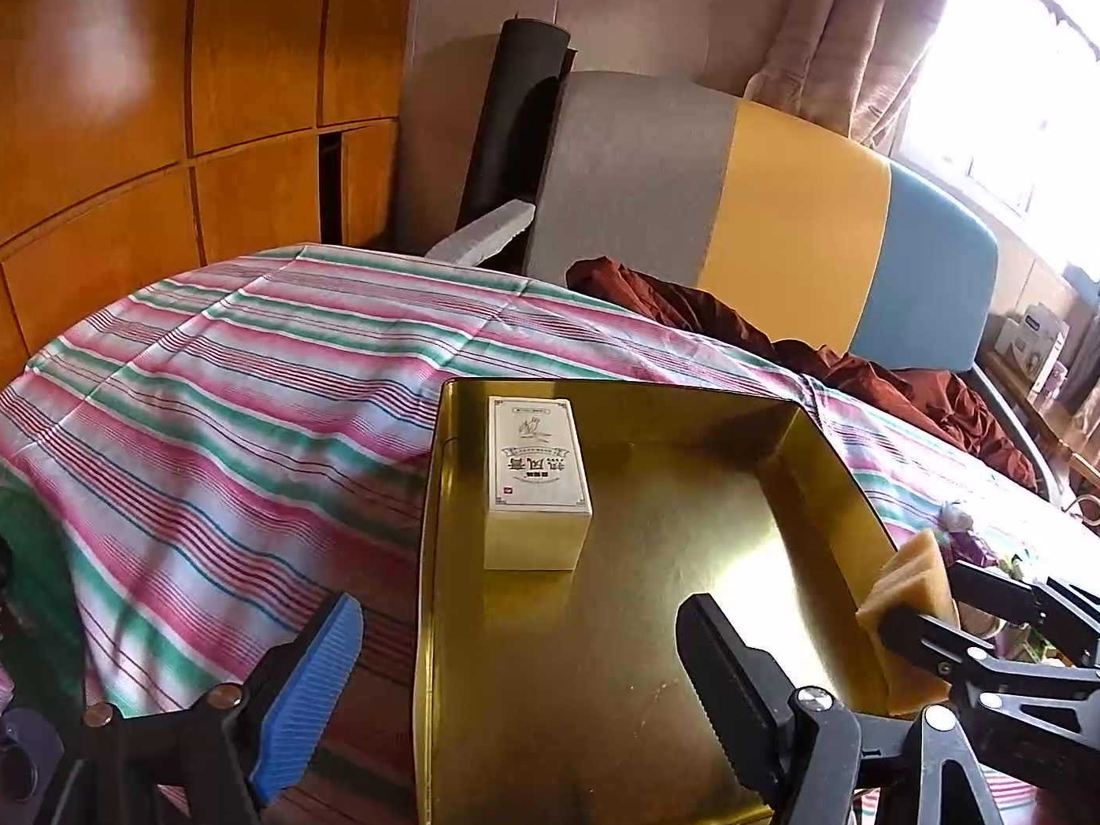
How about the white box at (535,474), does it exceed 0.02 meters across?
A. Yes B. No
A

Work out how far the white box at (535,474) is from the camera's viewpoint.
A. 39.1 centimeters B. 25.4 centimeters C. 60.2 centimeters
B

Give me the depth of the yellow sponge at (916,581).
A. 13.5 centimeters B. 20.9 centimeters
A

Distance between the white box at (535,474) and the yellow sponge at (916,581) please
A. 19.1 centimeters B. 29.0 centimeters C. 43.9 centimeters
A

